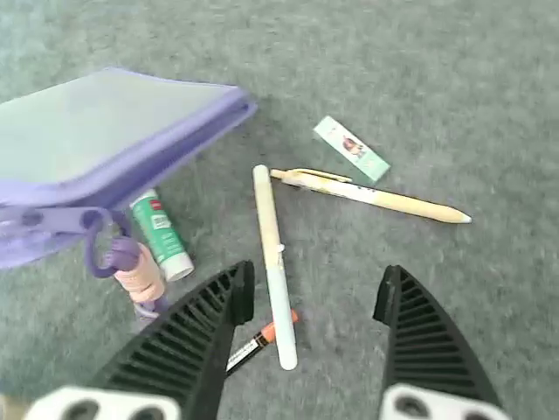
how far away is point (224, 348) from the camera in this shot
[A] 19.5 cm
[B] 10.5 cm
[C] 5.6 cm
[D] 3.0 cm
[B] 10.5 cm
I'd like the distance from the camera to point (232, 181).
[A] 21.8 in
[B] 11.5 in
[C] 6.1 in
[B] 11.5 in
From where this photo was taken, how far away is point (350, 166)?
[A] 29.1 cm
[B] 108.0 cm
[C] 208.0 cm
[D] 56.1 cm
[A] 29.1 cm
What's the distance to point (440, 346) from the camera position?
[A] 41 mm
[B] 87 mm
[B] 87 mm
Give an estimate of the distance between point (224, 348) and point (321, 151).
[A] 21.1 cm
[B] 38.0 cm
[A] 21.1 cm
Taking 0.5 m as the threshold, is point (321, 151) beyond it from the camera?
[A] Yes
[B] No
[B] No
